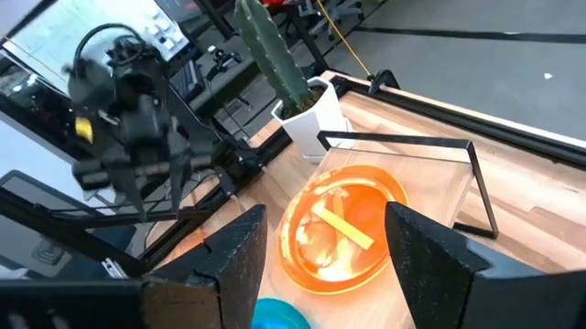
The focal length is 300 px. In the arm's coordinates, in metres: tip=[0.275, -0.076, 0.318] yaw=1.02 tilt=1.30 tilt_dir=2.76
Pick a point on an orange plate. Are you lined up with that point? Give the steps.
Orange plate: pixel (366, 208)
Spot straight below the gripper: below the picture
Error right in the picture: about -0.034 m
Error up in the picture: about 0.156 m
Picture right, in the arm's axes = (cos(yaw), sin(yaw)) = (cos(1.02), sin(1.02)) = (0.523, 0.852)
Picture up, in the arm's axes = (-sin(yaw), cos(yaw)) = (-0.852, 0.523)
Move = error right * picture right + error up * picture up = -0.034 * (0.523, 0.852) + 0.156 * (-0.852, 0.523) = (-0.151, 0.053) m
Target = tip + move = (0.275, -0.076) + (-0.151, 0.053) = (0.124, -0.023) m
Length of the move = sqrt((-0.151)^2 + 0.053^2) = 0.160 m
Lined up (within 0.02 m)? 0.160 >= 0.02, so no
